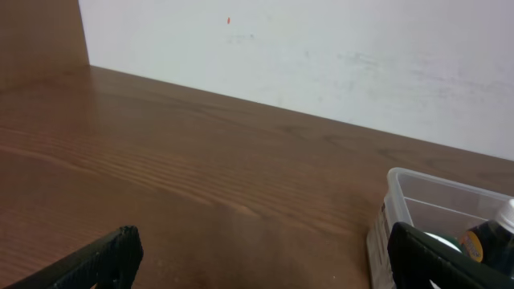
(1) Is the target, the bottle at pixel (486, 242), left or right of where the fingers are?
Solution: right
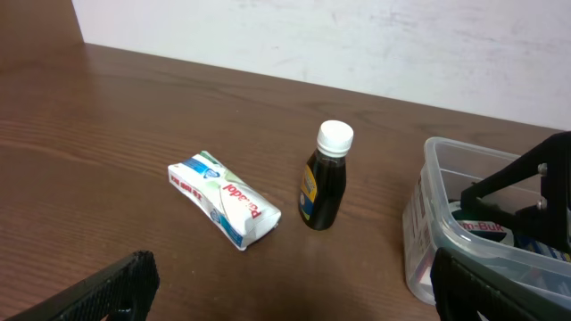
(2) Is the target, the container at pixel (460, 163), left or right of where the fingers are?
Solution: right
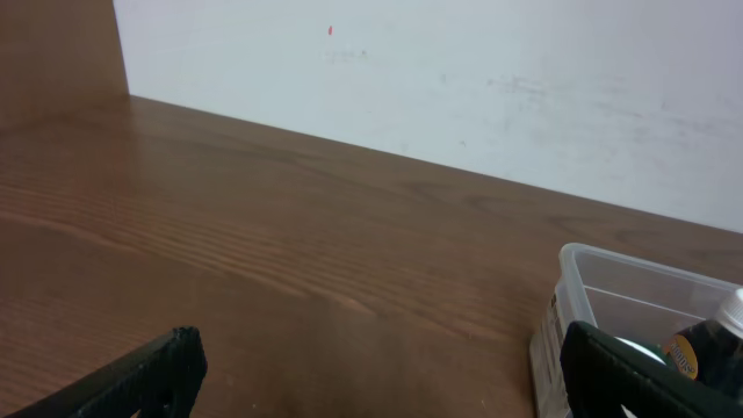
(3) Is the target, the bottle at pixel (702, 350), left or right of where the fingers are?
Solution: right
